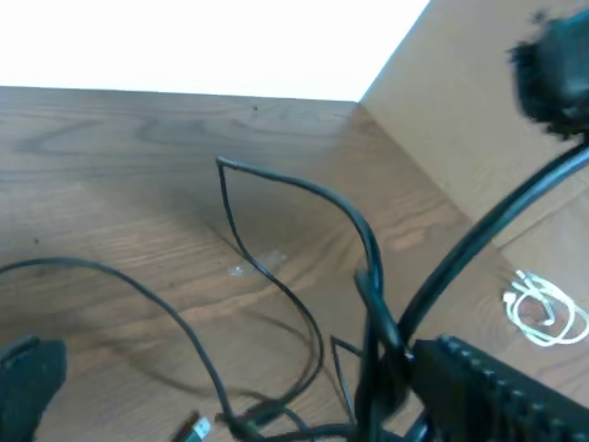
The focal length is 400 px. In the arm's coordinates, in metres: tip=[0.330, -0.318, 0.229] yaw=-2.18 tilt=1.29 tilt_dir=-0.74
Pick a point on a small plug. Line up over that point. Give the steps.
Small plug: pixel (194, 426)
Where the gripper would land: below the picture
Gap right in the picture: about 0.068 m
Gap up in the picture: about 0.066 m
Picture right, in the arm's axes = (cos(yaw), sin(yaw)) = (cos(-2.18), sin(-2.18)) = (-0.572, -0.820)
Picture up, in the arm's axes = (-sin(yaw), cos(yaw)) = (0.820, -0.572)
Move = gap right * picture right + gap up * picture up = 0.068 * (-0.572, -0.820) + 0.066 * (0.820, -0.572) = (0.015, -0.094) m
Target = tip + move = (0.330, -0.318) + (0.015, -0.094) = (0.345, -0.412) m
Length of the move = sqrt(0.015^2 + (-0.094)^2) = 0.095 m
Already lined up (within 0.02 m)? 0.095 >= 0.02, so no
